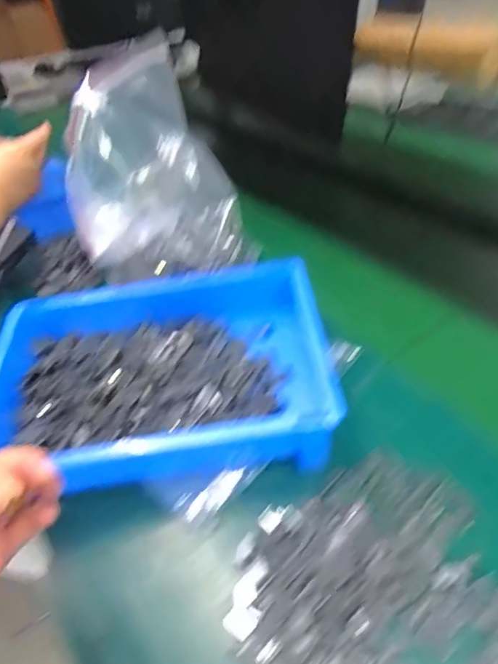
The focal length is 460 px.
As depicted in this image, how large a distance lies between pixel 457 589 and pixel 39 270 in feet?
1.918

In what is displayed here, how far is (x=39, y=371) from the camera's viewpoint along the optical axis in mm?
474

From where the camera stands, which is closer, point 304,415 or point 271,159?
point 304,415

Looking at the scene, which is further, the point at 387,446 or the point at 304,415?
the point at 387,446

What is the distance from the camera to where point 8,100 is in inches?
49.50

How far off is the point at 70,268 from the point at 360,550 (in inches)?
20.02

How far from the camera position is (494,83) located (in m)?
1.417

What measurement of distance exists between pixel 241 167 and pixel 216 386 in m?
0.715

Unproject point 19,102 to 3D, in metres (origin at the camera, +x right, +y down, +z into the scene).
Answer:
(-0.630, -0.630, 1.308)

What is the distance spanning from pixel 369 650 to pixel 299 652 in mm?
44

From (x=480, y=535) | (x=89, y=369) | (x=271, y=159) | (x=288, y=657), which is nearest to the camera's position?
(x=288, y=657)

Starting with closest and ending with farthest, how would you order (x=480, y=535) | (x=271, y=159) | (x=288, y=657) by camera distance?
(x=288, y=657) → (x=480, y=535) → (x=271, y=159)

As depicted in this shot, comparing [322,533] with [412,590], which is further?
[322,533]

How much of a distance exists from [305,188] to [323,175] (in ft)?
0.219

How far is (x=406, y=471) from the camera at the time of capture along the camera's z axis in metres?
0.371

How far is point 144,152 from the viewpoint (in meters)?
0.523

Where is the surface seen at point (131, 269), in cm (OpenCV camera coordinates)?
(-12.7, -6.7, 50.6)

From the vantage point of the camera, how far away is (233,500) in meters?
0.376

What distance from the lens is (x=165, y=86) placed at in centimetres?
46.4

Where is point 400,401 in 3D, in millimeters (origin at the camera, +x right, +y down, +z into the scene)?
(138, 64, 417)

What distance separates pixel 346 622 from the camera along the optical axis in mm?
297

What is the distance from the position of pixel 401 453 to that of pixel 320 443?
2.66 inches

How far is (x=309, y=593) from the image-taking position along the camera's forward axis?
0.310 m
